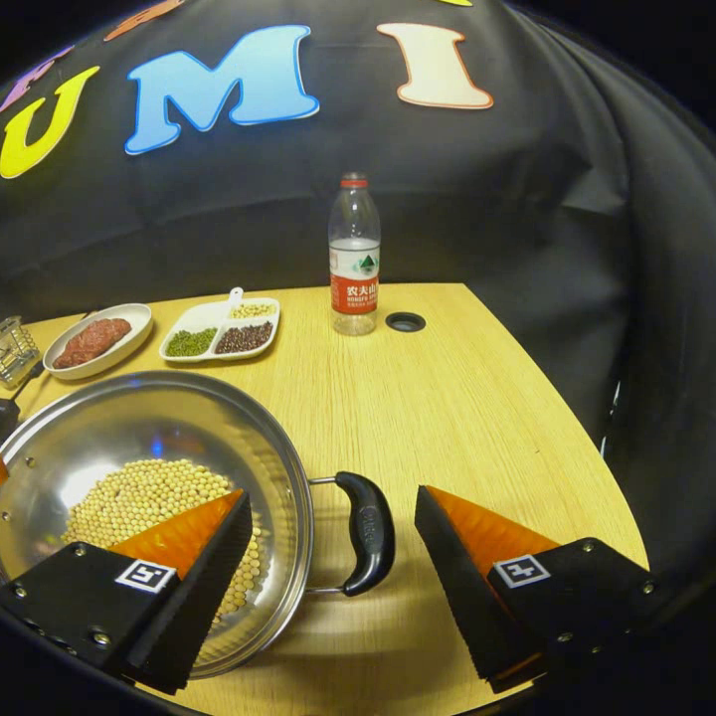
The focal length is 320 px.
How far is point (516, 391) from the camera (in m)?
0.29
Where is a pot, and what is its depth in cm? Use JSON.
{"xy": [155, 414], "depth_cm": 24.1}
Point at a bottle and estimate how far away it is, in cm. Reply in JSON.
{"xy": [354, 215], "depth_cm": 32.4}
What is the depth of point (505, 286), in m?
0.52
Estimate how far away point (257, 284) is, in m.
0.56
